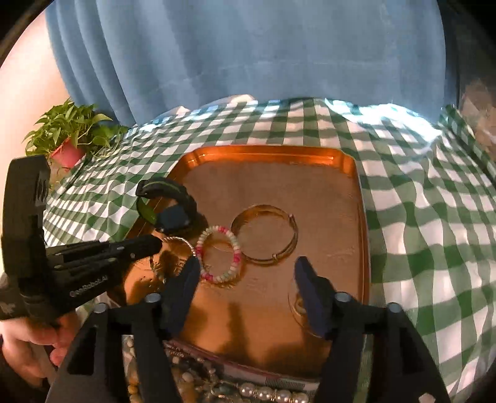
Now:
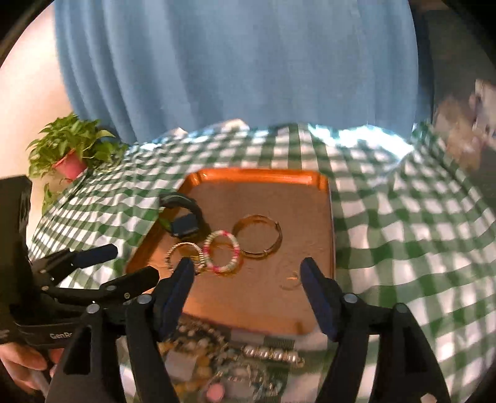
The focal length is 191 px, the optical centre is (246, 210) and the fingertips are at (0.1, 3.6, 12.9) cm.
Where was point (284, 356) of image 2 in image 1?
[291, 399]
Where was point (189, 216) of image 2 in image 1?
[178, 207]
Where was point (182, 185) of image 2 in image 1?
[174, 167]
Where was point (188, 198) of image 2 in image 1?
[174, 184]
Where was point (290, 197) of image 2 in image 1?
[307, 181]
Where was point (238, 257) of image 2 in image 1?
[239, 263]
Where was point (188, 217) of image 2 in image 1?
[177, 207]
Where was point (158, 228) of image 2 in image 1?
[144, 220]
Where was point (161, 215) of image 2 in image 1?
[150, 205]
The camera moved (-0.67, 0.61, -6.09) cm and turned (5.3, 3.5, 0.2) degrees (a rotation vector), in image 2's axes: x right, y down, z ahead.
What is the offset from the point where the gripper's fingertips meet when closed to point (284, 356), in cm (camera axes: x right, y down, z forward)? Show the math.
In image 1: (291, 399)
Lens distortion: too large to triangulate
Depth ≈ 12.8 cm
Right of the camera ≈ 3.3 cm
Down from the camera ≈ 12.7 cm
Offset = (right, down, depth) - fingertips = (3.3, 12.7, 12.8) - (0.1, 3.6, 12.9) = (3.2, 9.1, -0.1) cm
Between the fingers? no
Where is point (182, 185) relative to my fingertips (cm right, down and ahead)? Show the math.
In image 1: (174, 167)
Lens distortion: small
Without the rotation = (174, 167) rotated by (-5.3, -3.5, -0.2) degrees = (162, 185)
Parallax in x = 162 - 182 = -20 px
Pixels from centre = 162 - 246 = -84 px
Depth = (focal length * move right - pixels from centre * move ahead) / parallax = (191 * (-0.67) - (-84) * (-6.09)) / (-20) = (-127.97 - 511.56) / (-20) = -639.53 / (-20) = 32.0 cm
Right of the camera ≈ -11.4 cm
Down from the camera ≈ -4.4 cm
Offset = (right, down, depth) - fingertips = (-11.4, -4.4, 32.0) - (0.1, 3.6, 12.9) = (-11.5, -8.0, 19.1) cm
Between the fingers? no
